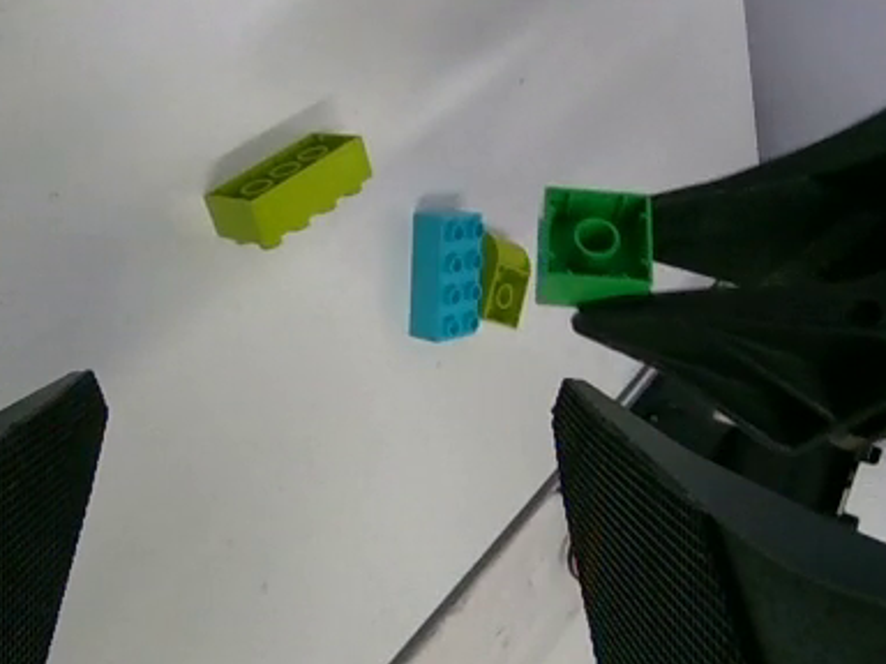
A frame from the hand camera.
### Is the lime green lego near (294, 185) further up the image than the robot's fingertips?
Yes.

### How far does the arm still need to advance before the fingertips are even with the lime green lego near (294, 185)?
Approx. 0.169 m.

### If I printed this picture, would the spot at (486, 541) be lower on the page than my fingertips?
Yes.

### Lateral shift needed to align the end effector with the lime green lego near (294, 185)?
Just about 0.021 m to the left.

